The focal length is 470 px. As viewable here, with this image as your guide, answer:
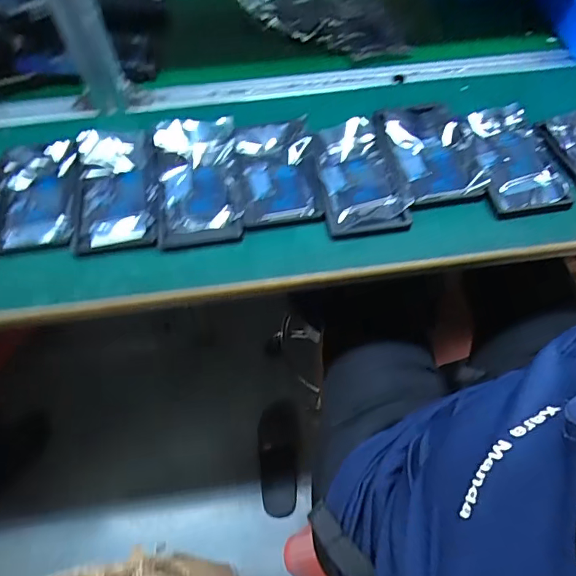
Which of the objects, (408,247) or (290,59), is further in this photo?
(290,59)

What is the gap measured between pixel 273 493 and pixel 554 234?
805mm

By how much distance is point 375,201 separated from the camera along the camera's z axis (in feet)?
1.772

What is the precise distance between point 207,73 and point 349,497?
565 mm

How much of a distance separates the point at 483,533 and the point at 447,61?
0.664 meters

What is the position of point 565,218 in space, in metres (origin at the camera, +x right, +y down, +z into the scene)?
(0.312, -0.078, 0.528)

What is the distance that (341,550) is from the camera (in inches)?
17.13

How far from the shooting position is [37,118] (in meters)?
0.645

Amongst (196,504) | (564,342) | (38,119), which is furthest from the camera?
(196,504)

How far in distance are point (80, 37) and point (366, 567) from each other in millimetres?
632

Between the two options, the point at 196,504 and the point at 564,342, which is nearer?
the point at 564,342

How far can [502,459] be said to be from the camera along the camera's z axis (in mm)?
227

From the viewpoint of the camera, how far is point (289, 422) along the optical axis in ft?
3.661

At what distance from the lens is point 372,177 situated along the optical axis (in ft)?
1.847

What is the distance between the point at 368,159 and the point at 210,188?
19.5 centimetres

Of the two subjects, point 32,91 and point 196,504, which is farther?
point 196,504

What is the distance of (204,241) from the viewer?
1.686ft

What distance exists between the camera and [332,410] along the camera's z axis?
563 millimetres

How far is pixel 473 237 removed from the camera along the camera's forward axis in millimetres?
520

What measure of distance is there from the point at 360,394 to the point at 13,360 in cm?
81.5

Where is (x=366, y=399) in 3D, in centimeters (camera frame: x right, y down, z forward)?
(9.4, 13.2, 55.9)

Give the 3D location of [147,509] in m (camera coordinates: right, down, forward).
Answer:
(-0.312, 0.492, 1.045)

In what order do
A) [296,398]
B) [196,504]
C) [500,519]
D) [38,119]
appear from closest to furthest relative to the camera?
[500,519] → [38,119] → [196,504] → [296,398]
